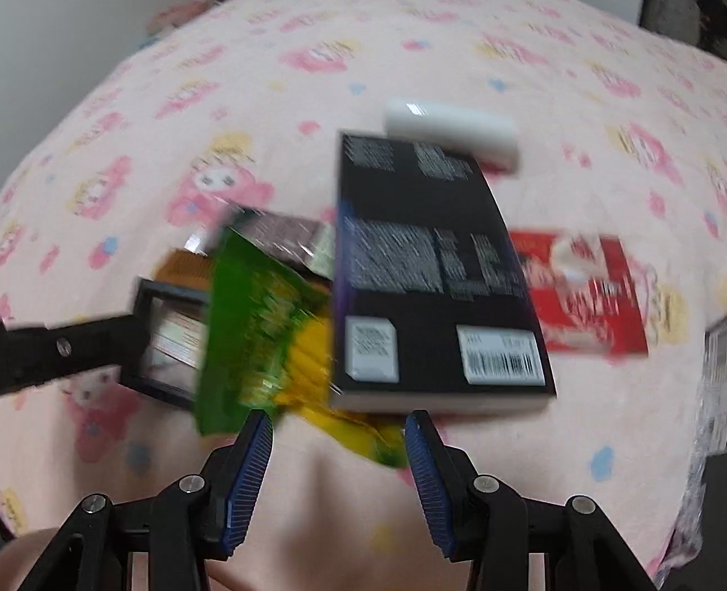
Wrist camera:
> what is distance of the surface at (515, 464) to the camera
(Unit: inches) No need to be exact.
6
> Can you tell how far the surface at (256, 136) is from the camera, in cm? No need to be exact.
27
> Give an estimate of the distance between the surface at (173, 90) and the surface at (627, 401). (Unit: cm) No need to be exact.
56
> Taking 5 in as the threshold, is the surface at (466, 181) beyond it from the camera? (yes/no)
yes
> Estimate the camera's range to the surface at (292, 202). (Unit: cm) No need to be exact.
23
